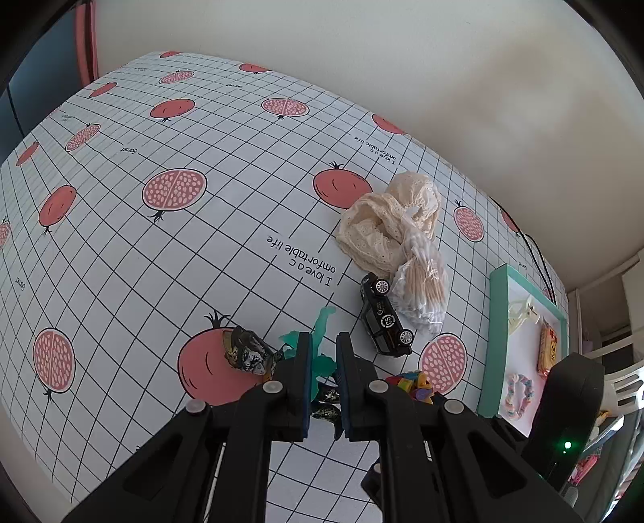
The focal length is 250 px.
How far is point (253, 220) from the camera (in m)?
0.22
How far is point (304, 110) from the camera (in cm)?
31.2
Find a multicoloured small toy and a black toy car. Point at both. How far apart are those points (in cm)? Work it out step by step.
Multicoloured small toy: at (417, 384), depth ≈ 16.6 cm
Black toy car: at (392, 340), depth ≈ 17.7 cm
Difference in the image plane ≈ 3.9 cm
Depth difference = 17.7 − 16.6 = 1.1 cm
Total distance = √(difference in the image plane² + depth difference²) = √(3.9² + 1.1²) = 4.1 cm
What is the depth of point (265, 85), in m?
0.32
